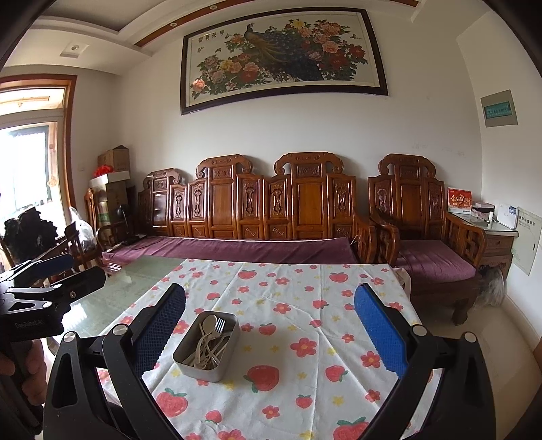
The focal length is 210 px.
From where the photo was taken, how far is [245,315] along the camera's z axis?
0.622m

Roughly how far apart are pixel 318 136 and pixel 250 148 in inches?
21.74

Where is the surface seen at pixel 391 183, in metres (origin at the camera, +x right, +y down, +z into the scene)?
(0.917, -0.335, 1.356)

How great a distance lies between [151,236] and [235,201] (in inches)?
37.82

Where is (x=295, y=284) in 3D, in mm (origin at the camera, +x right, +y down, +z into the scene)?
(99, 216, 776)

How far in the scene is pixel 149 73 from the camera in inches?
61.79

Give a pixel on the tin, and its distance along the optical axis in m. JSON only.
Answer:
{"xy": [203, 365], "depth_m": 0.405}

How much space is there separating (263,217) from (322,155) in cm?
66.0

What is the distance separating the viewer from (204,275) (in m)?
0.886

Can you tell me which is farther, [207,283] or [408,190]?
[408,190]

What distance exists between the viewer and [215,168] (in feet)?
5.478

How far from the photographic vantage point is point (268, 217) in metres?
1.596

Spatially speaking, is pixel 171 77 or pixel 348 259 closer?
pixel 348 259

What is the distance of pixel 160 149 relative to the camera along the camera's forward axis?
5.861 ft

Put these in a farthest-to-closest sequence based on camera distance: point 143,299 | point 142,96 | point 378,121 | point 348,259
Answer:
point 142,96
point 378,121
point 348,259
point 143,299

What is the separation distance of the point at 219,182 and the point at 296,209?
67.9cm

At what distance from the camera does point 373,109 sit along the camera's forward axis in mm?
1279

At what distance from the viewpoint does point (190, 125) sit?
5.412 feet
